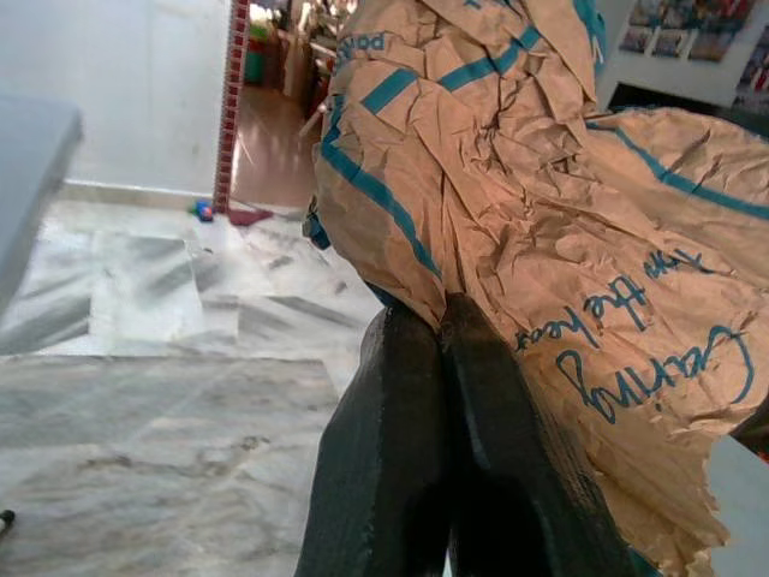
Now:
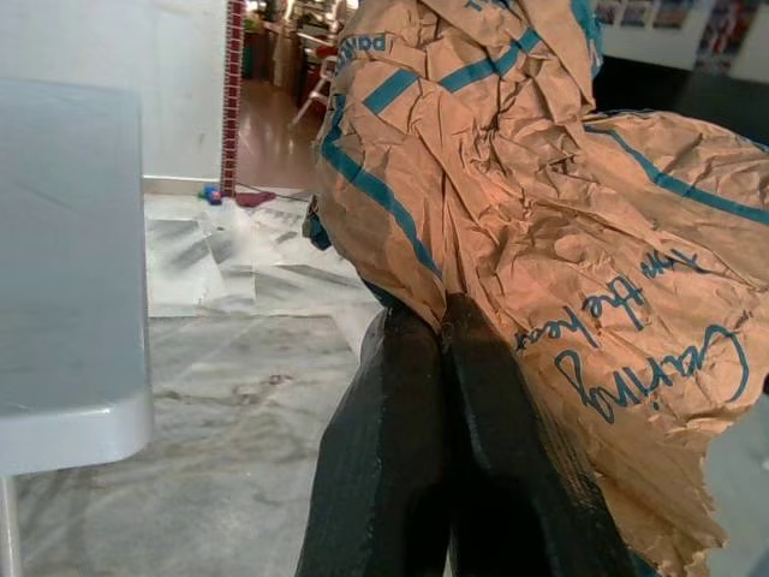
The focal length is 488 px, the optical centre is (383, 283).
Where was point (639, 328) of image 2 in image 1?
moved
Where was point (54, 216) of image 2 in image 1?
out of view
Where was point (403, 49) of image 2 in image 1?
moved
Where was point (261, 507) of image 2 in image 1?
out of view
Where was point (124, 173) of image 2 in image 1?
out of view
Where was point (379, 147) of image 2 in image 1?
moved
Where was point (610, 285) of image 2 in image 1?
moved
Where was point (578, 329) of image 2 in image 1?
moved
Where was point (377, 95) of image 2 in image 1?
moved
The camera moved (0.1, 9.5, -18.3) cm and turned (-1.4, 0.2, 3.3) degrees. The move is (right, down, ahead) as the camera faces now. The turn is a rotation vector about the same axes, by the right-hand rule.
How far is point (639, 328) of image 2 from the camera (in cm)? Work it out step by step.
In image 1: it moved, so can't triangulate
Depth by eye ≈ 11.5 cm
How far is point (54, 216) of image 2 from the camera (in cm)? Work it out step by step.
In image 1: out of view, so can't triangulate
Depth by eye ≈ 41.0 cm
